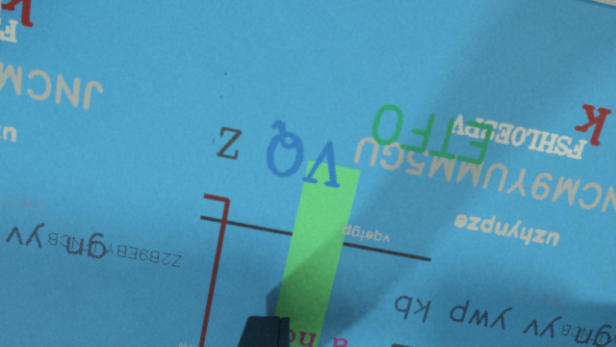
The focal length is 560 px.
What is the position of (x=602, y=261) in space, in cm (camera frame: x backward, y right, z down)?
(-11.9, 6.3, 1.9)

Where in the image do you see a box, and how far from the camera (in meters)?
[308,172], 0.112 meters

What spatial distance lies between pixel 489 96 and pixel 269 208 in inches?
1.92

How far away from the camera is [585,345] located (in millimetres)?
125

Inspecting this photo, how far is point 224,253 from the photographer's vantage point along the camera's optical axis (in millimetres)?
116

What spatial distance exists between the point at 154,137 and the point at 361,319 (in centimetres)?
5.8

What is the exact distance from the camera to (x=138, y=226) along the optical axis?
4.49 inches

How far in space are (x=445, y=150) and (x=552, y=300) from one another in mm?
42

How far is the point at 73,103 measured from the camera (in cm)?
10.7

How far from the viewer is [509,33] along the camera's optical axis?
0.106 meters

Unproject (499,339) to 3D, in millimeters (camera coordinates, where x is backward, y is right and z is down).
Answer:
(-124, 42, 37)

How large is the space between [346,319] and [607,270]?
0.187ft

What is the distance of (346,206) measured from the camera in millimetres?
114

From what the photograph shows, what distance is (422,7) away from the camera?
0.104 metres

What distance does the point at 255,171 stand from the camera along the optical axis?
11.2 centimetres
